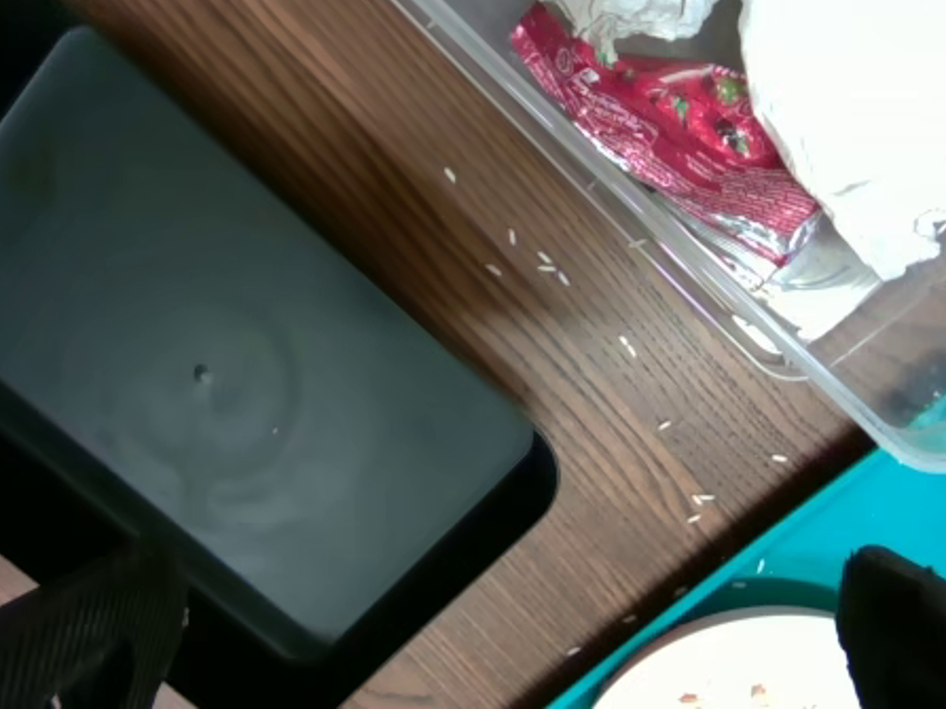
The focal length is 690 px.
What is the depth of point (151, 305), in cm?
28.8
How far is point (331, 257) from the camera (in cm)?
28.0
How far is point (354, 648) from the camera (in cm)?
31.6
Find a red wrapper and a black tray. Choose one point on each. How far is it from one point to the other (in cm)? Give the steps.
Red wrapper: at (661, 108), depth: about 23.5 cm
Black tray: at (43, 506), depth: about 29.9 cm
Difference in the image plane: about 29.9 cm
Depth difference = 29.9 - 23.5 = 6.4 cm
Total distance = sqrt(difference in the image plane^2 + depth difference^2) = sqrt(29.9^2 + 6.4^2) = 30.6 cm
